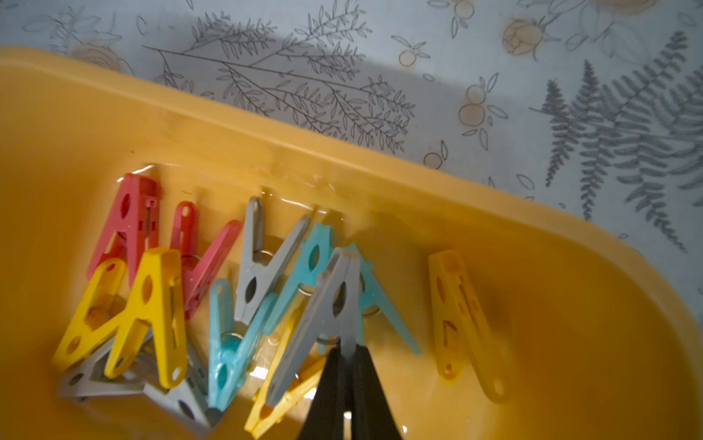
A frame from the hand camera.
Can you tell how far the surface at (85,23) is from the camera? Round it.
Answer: 0.14 m.
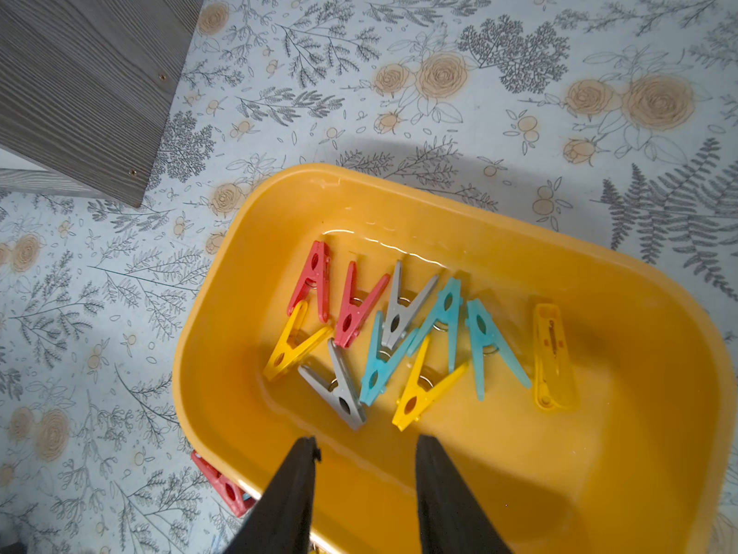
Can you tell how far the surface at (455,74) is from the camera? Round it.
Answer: 0.25 m.
